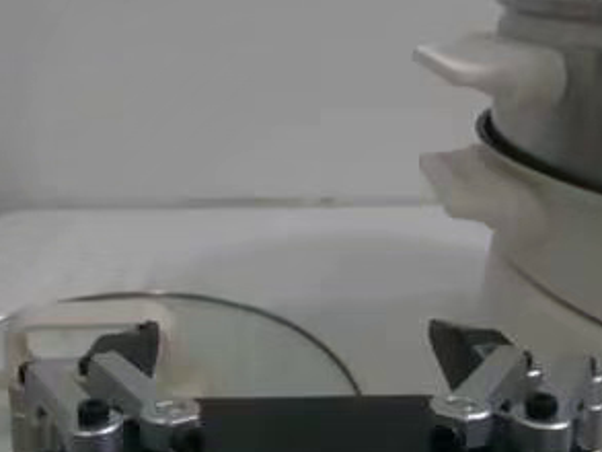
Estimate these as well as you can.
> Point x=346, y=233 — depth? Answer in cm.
Approx. 61.1 centimetres
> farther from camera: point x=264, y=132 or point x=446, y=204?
Point x=264, y=132
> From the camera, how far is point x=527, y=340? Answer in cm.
Approx. 31.0 centimetres
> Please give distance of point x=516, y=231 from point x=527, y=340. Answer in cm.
Approx. 5.1 centimetres
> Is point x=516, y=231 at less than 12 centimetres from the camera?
No
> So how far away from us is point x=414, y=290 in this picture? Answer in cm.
Approx. 51.3 centimetres
